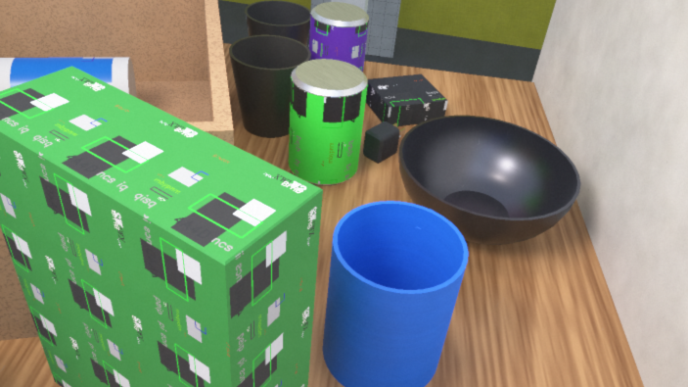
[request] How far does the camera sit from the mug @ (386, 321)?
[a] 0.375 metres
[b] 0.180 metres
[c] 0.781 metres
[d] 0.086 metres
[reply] [a]
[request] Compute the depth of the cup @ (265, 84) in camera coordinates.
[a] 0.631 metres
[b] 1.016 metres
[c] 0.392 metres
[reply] [a]
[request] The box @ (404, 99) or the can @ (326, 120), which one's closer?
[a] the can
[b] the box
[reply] [a]
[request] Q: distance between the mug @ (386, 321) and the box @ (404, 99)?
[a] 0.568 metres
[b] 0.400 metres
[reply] [b]
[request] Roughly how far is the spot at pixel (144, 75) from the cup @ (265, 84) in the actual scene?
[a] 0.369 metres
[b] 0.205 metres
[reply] [b]
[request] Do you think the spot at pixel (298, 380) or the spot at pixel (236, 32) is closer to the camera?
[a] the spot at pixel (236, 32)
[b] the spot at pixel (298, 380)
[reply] [b]
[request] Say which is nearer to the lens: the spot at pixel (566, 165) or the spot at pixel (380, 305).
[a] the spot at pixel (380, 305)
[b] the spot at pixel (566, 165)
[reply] [a]
